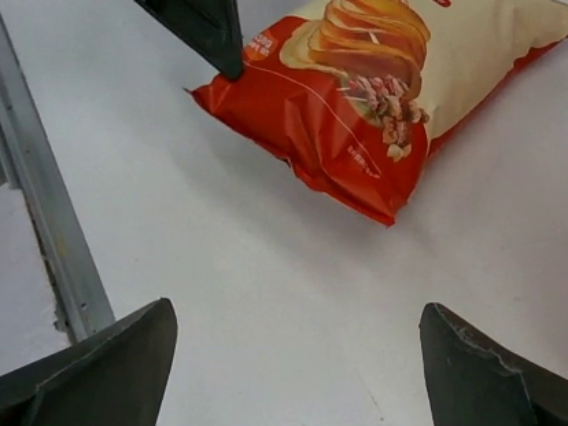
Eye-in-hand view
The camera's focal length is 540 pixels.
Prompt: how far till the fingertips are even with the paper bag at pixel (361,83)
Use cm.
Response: Close to 22.9 cm.

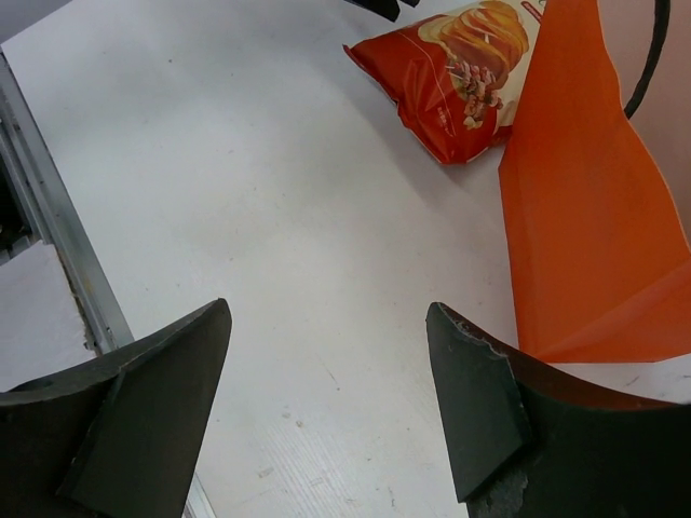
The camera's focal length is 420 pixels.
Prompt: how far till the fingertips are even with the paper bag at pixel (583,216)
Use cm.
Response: Close to 8.1 cm.

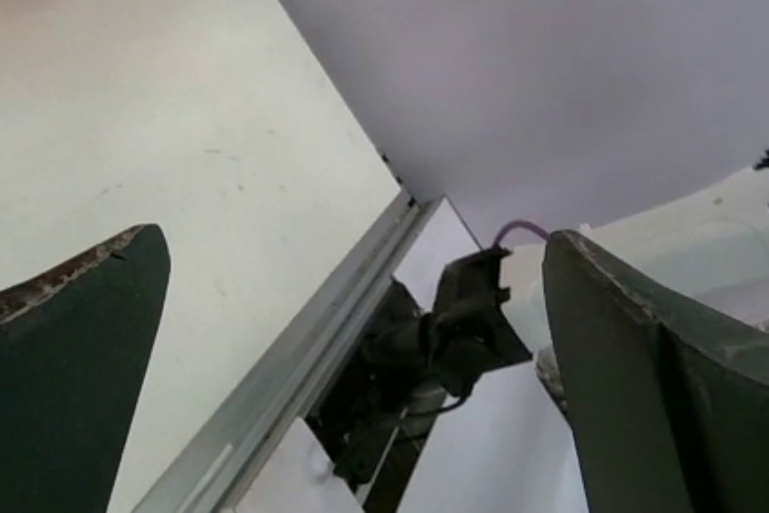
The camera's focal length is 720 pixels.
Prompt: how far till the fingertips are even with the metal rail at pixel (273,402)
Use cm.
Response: Close to 10.5 cm.

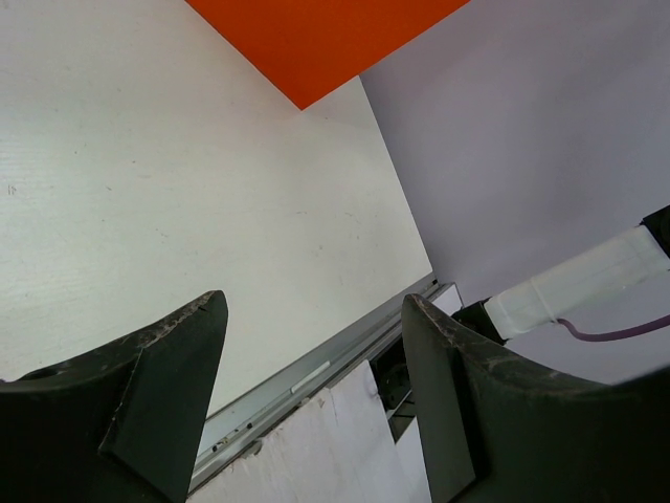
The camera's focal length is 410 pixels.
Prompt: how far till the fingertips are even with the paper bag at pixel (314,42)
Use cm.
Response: Close to 43.9 cm.

